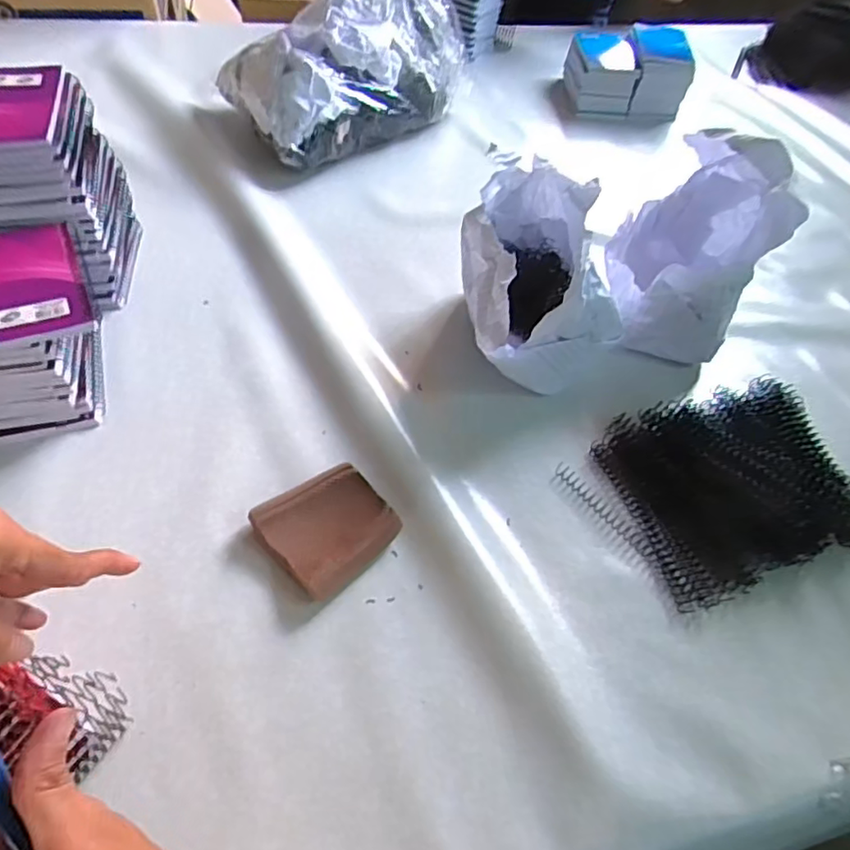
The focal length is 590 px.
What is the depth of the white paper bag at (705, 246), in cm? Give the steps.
Edges: (774, 139), (630, 350)
Physical span ≈ 25.7 cm
Span in the image = √((774 - 630)² + (350 - 139)²) = 255 px
Distance from the camera = focal length · physical span / span in the image = 590 · 25.7 / 255 = 59.5 cm
